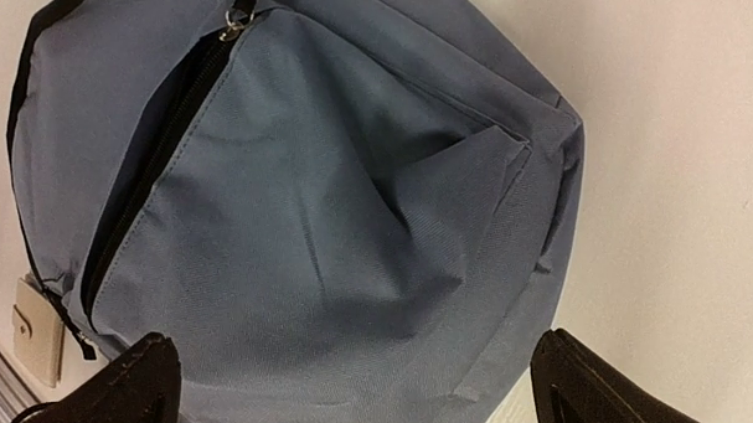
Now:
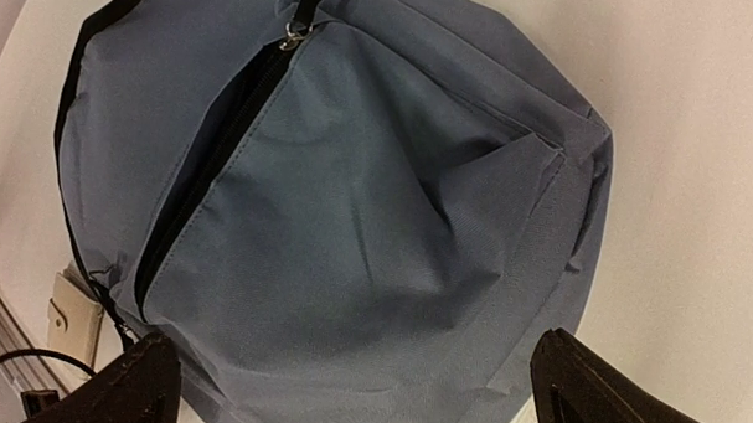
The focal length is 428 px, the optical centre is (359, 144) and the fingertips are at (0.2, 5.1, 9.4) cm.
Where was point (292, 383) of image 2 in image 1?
[246, 397]
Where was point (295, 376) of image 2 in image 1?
[248, 389]
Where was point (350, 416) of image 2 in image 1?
out of view
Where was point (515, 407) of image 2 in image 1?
[485, 413]
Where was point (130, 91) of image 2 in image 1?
[76, 89]
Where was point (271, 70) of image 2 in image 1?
[210, 62]
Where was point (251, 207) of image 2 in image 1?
[193, 211]
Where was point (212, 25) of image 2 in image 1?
[156, 16]
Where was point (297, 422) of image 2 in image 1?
out of view
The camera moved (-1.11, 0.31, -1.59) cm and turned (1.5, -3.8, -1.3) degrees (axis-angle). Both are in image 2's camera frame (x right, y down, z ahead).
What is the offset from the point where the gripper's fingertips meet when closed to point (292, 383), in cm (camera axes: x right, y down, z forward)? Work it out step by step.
In image 1: (246, 397)
Lens distortion: too large to triangulate
Depth ≈ 18.9 cm
Right of the camera ≈ -3.4 cm
Down from the camera ≈ 11.9 cm
From the fingertips = (right, down, depth) − fingertips = (-3.4, 11.9, 18.9) − (0.2, 5.1, 9.4) = (-3.6, 6.8, 9.5) cm
Would closing now pinch that exact spot? no
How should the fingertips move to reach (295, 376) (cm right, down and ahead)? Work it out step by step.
In image 1: (248, 389)
Lens distortion: too large to triangulate
Depth ≈ 18.5 cm
Right of the camera ≈ -3.1 cm
Down from the camera ≈ 11.2 cm
From the fingertips = (right, down, depth) − fingertips = (-3.1, 11.2, 18.5) − (0.2, 5.1, 9.4) = (-3.3, 6.1, 9.1) cm
Would closing now pinch that exact spot? no
